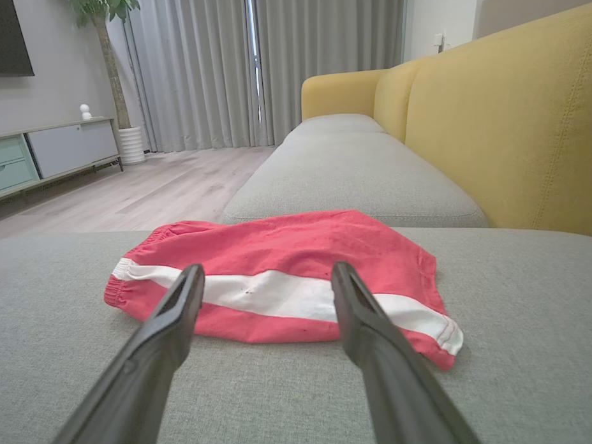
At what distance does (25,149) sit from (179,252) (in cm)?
241.0

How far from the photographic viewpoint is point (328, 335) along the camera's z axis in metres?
0.235

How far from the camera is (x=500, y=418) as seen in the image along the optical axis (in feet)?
0.626

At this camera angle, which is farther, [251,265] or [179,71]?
[179,71]

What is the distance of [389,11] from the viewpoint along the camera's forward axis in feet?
10.722

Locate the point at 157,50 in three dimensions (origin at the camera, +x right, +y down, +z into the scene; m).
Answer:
(-1.569, -1.948, 3.542)

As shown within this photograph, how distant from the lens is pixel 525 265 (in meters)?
0.356

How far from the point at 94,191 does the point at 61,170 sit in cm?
27.7

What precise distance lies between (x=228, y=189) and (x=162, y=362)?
211.6cm

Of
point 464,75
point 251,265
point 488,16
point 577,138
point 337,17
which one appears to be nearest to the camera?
point 251,265

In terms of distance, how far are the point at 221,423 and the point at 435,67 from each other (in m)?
1.336

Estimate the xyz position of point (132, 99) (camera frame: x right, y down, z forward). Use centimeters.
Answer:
(-194.3, -145.6, 364.4)

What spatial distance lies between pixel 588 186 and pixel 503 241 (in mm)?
241

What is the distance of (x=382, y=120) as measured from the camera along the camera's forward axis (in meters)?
2.154

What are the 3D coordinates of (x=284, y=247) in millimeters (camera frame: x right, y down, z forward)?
(-11, 24, 285)

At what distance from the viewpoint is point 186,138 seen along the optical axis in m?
3.870

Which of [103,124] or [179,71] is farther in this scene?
[179,71]

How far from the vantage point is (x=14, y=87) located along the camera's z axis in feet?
7.176

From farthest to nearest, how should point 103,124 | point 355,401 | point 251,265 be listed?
point 103,124
point 251,265
point 355,401

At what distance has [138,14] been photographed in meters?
3.428

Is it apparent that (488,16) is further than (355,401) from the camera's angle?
Yes

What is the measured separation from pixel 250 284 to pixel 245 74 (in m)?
3.751

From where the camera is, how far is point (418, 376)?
0.068 meters
